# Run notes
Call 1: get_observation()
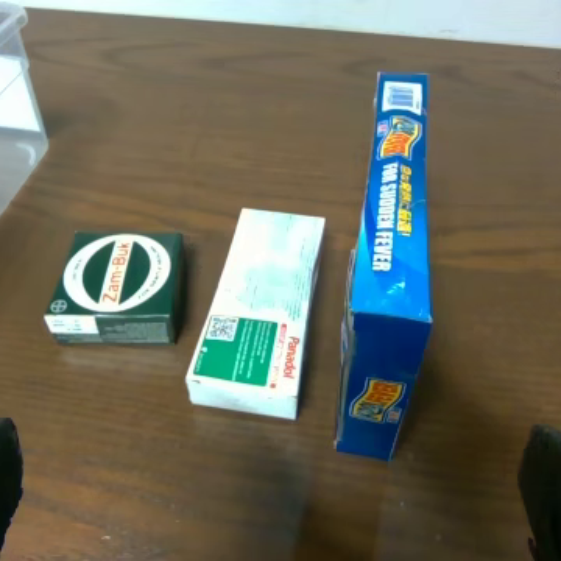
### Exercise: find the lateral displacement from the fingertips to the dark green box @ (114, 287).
left: 81mm

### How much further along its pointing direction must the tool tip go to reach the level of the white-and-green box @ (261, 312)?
about 148mm

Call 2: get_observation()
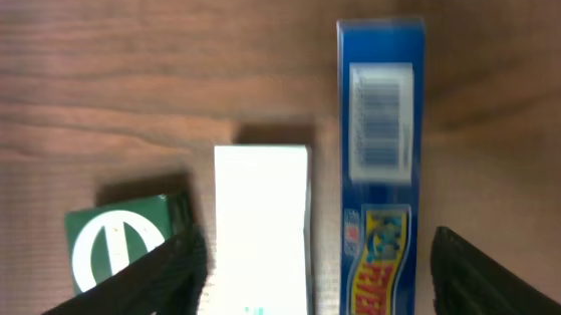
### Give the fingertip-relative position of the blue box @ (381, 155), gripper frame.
right: 19mm, up: 25mm and forward: 14mm

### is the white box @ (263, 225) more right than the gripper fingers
no

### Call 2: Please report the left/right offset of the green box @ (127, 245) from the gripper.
left: 107mm

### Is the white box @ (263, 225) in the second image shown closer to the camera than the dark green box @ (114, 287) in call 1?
yes

